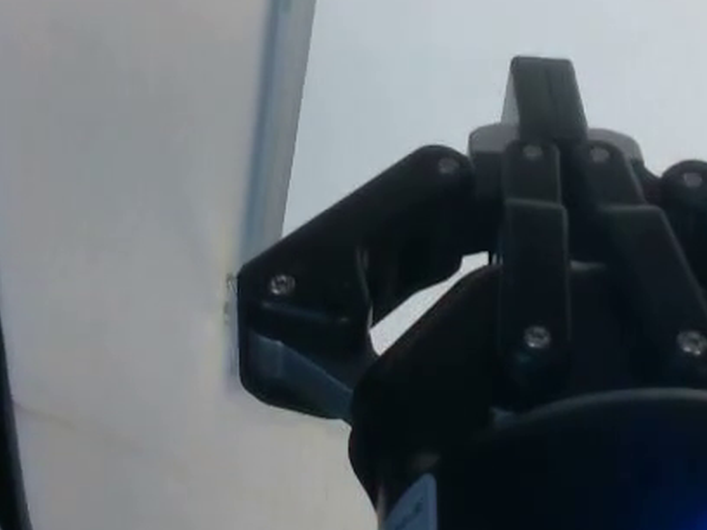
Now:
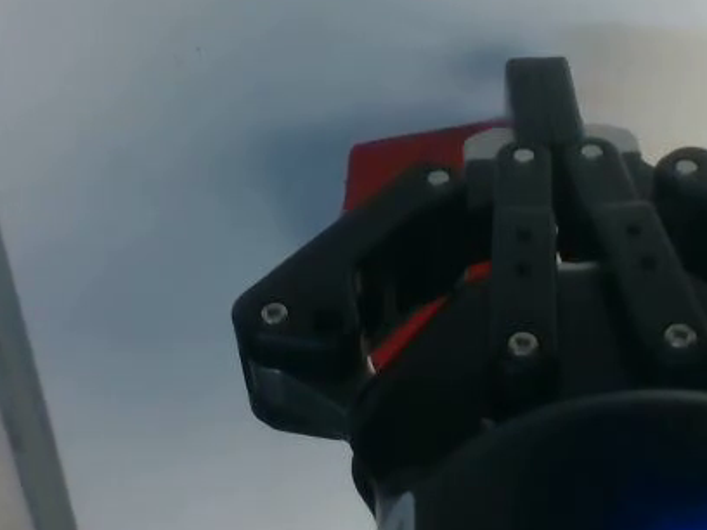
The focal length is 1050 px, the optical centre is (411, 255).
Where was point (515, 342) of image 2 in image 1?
moved
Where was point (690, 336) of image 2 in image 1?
moved
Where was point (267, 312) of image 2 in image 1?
moved
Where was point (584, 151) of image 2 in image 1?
moved
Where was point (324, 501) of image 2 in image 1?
[497, 102]
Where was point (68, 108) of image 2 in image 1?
out of view
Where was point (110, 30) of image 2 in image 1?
out of view
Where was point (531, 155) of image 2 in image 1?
moved
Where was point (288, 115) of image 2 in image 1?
out of view
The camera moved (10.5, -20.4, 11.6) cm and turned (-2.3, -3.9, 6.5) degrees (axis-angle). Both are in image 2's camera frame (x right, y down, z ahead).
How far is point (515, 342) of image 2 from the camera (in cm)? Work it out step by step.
In image 1: it moved, so can't triangulate
Depth by eye ≈ 14.1 cm
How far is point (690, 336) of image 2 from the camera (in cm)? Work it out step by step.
In image 1: it moved, so can't triangulate
Depth by eye ≈ 13.8 cm
